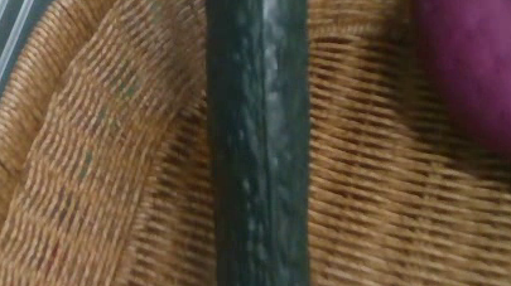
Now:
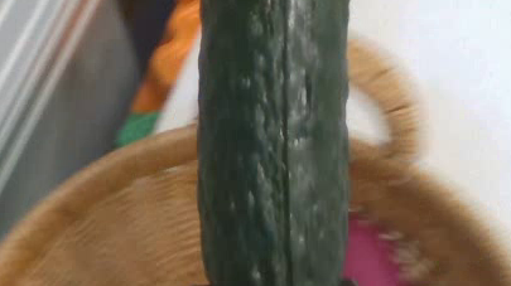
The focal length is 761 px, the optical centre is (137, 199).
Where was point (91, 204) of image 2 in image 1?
out of view
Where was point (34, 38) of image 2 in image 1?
out of view
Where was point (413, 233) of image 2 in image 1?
out of view
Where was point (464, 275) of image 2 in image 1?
out of view
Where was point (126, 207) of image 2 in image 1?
out of view
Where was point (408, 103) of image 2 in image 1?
out of view
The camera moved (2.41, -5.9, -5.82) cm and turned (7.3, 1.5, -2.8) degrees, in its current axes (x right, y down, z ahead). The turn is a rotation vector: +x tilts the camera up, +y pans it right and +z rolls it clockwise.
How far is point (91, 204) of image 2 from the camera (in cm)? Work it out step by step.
In image 1: out of view, so can't triangulate
Estimated depth ≈ 39.2 cm
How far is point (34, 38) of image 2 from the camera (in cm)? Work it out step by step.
In image 1: out of view, so can't triangulate
Estimated depth ≈ 56.4 cm
